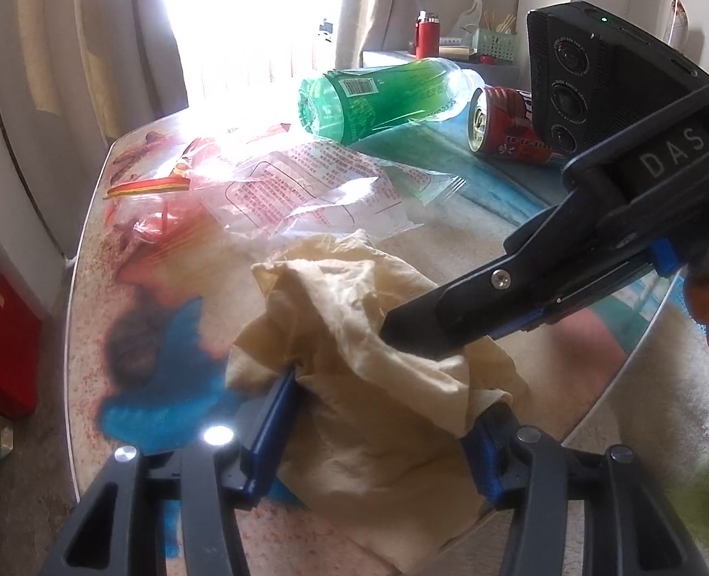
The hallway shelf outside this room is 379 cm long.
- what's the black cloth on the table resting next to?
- The cloth is beige, not black, and it's near a clear plastic bag with red print.
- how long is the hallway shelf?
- The hallway shelf is 379 cm long.
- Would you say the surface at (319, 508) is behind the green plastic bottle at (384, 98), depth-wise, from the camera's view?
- No.
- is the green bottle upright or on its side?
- on its side
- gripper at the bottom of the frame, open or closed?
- open, jaws apart
